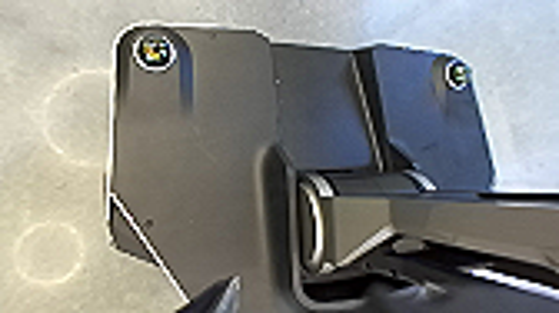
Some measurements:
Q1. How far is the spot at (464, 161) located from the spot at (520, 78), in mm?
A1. approx 790 millimetres

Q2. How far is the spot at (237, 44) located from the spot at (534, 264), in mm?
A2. approx 429 millimetres

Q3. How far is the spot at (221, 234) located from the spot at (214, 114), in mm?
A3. approx 167 millimetres

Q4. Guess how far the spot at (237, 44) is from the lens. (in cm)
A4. Estimated at 46.5 centimetres.

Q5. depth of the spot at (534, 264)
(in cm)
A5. That's 19.6 centimetres.

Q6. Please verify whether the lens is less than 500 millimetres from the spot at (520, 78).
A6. nope

